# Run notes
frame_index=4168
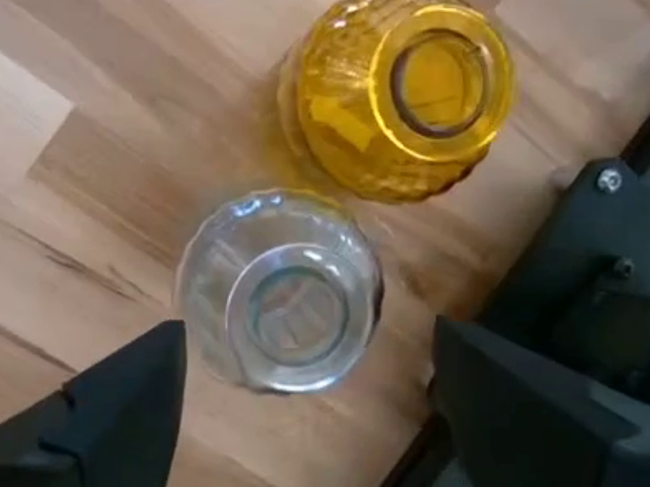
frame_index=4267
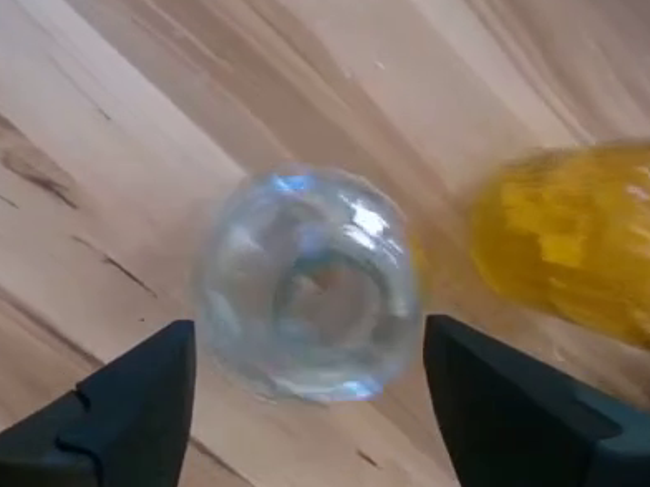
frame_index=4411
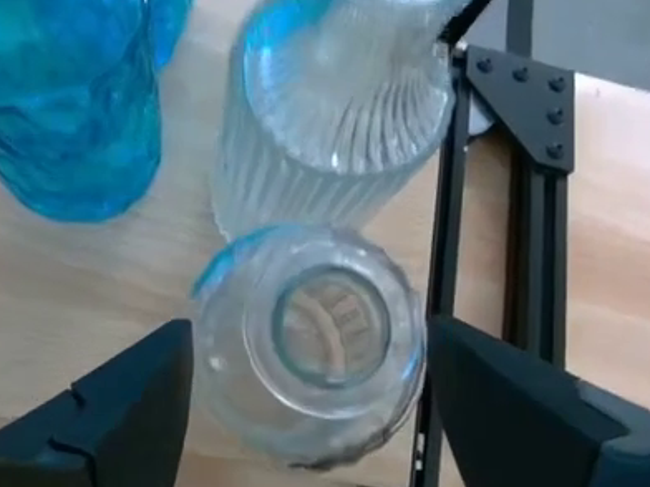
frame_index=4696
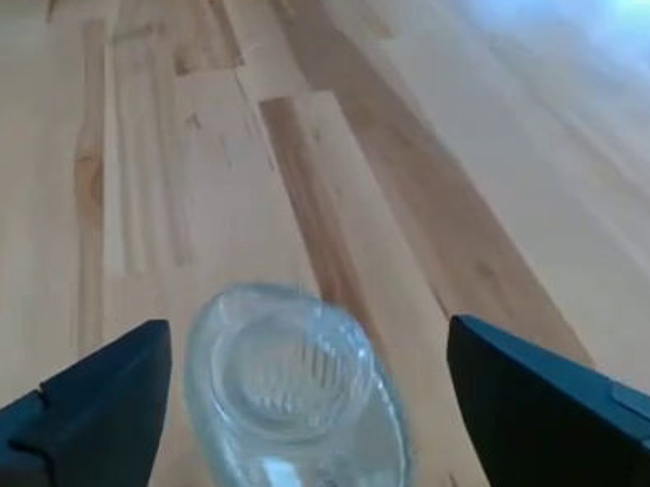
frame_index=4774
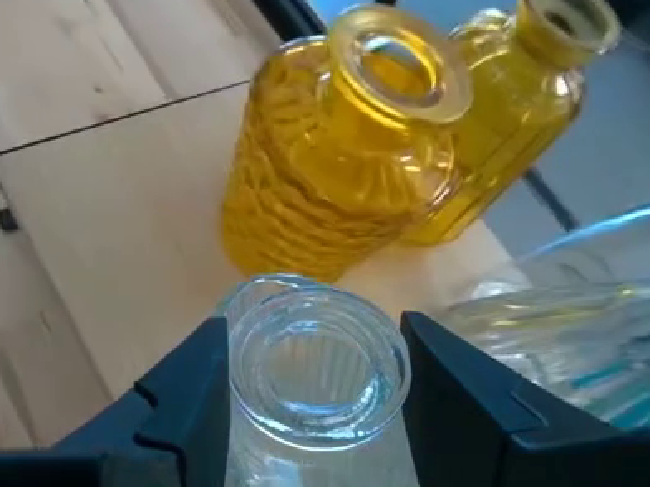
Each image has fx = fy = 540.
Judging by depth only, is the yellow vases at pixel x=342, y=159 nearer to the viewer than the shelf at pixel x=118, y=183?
yes

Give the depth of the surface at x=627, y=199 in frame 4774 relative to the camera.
about 197.0 cm

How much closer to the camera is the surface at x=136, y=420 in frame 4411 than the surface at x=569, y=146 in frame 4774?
191.6 cm

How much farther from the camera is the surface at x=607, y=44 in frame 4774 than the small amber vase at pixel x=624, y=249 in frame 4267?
3.4 cm

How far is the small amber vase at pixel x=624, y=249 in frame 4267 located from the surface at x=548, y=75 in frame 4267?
about 9.8 cm

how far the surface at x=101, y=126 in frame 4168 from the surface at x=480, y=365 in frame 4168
about 16.7 cm

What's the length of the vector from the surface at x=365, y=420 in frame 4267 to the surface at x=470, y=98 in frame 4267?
about 13.2 cm

